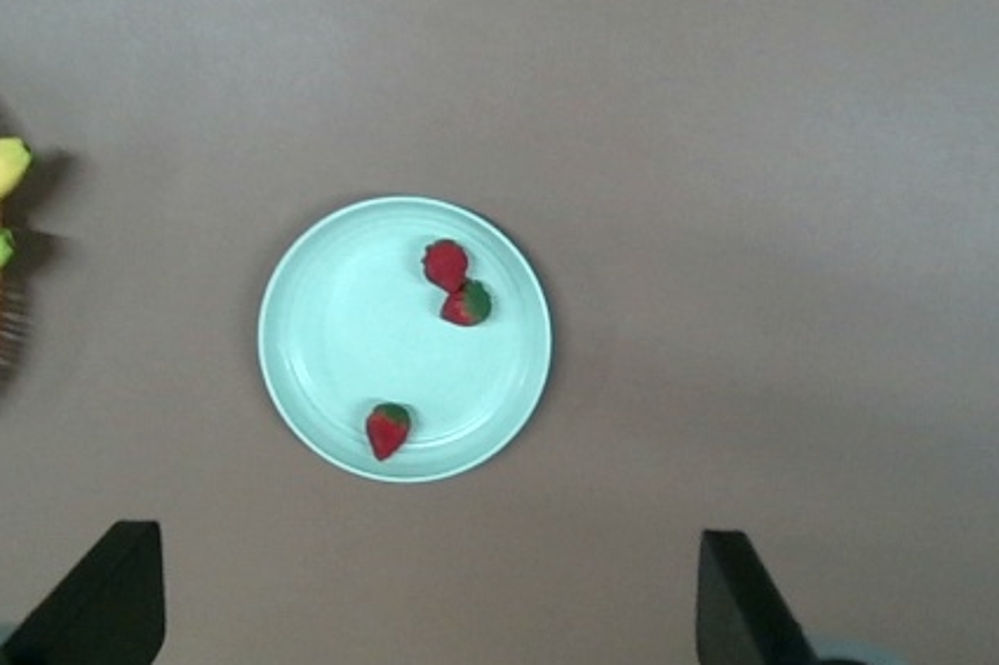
Quick check: is the plate at (342,334) less than 3 inches wide? Answer yes or no. no
In which direction, left or right, would the plate at (342,334) need to slide to be horizontally centred in this wrist-camera image? right
